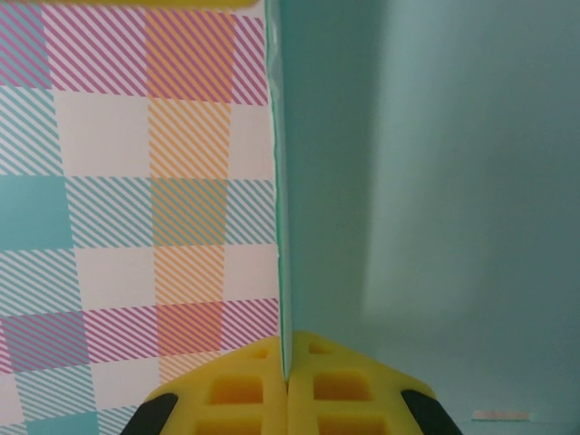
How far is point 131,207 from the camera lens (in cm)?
40.9

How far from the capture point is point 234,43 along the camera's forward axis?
37.0 cm

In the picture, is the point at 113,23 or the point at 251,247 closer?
the point at 113,23

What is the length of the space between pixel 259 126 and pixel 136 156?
140mm

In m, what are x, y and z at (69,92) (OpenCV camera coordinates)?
(-0.214, -0.125, 0.350)

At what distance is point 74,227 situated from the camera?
402 millimetres

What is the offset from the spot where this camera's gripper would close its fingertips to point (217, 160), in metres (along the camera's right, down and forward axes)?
(-0.079, -0.102, 0.320)

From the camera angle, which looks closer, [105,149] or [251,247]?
[105,149]

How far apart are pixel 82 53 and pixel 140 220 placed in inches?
7.12

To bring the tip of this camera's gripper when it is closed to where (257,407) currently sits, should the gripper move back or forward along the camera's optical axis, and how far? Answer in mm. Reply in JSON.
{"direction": "back", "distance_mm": 34}

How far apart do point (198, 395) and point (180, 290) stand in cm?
42.8

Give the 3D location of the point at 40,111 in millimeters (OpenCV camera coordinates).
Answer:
(-243, -106, 350)

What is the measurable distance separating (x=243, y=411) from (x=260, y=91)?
37.6 centimetres

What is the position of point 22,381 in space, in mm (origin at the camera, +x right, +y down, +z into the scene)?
(-344, 214, 461)

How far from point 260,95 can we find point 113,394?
0.461 meters

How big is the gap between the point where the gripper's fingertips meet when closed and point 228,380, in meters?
0.025

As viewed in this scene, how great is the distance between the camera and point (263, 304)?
20.00 inches

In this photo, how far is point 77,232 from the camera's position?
1.328 ft

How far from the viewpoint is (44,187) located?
37.8 centimetres

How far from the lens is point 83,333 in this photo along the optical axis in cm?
45.7

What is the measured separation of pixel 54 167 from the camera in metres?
0.372

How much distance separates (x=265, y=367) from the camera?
7.2 cm

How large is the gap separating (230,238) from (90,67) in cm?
23.9

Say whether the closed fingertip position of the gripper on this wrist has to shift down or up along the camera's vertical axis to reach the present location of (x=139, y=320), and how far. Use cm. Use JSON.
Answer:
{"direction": "down", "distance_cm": 10.0}

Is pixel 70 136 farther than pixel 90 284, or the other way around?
pixel 90 284
